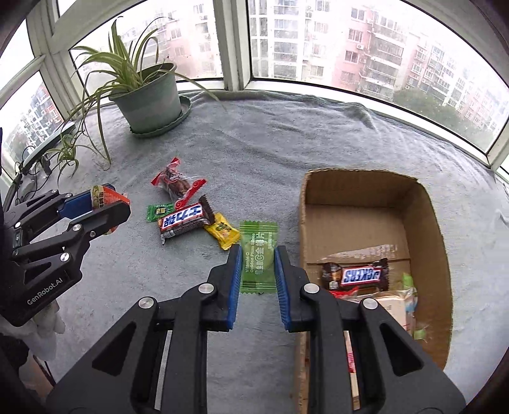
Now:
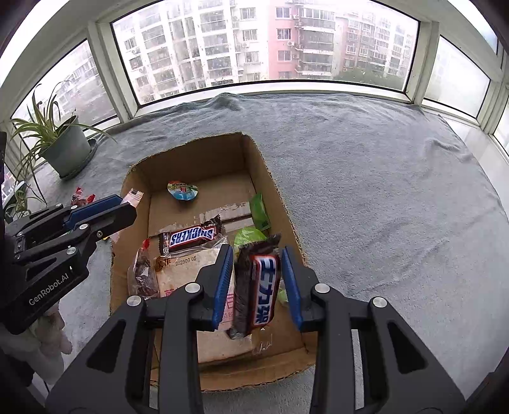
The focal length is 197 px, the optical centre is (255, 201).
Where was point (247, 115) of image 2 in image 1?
[381, 139]
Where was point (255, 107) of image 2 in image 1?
[386, 131]
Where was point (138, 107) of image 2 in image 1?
[251, 78]
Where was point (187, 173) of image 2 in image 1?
[354, 197]
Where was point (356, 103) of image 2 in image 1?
[457, 157]
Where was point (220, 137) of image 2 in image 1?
[401, 177]
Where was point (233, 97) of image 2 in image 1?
[366, 111]
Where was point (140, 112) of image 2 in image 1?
[253, 85]
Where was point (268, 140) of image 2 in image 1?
hidden
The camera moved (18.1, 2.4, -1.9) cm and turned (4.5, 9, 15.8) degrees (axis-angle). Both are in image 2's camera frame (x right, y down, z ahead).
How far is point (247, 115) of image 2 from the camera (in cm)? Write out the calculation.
Match in image 1: (381, 139)
Lens distortion: too large to triangulate
Estimated depth ≈ 38.3 cm
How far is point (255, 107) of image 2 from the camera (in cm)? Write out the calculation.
Match in image 1: (386, 131)
Lens distortion: too large to triangulate
Estimated depth ≈ 40.3 cm
